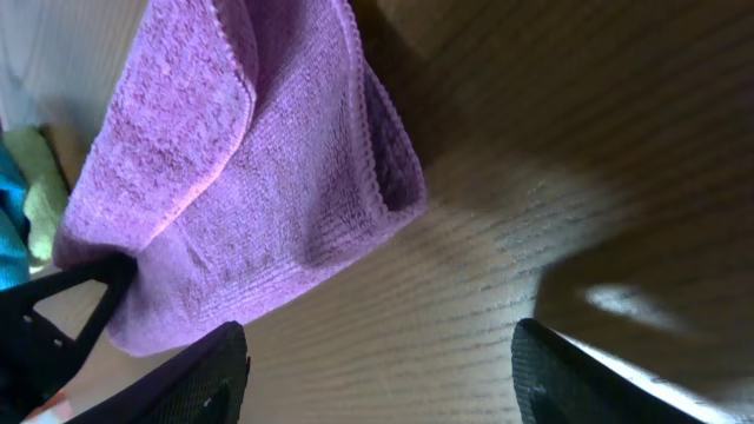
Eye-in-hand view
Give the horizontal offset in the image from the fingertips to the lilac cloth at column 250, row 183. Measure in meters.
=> left: 0.050 m
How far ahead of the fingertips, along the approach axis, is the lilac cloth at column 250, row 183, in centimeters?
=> about 7.3 cm
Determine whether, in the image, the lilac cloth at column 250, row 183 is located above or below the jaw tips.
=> above
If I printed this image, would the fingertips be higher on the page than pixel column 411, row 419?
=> yes
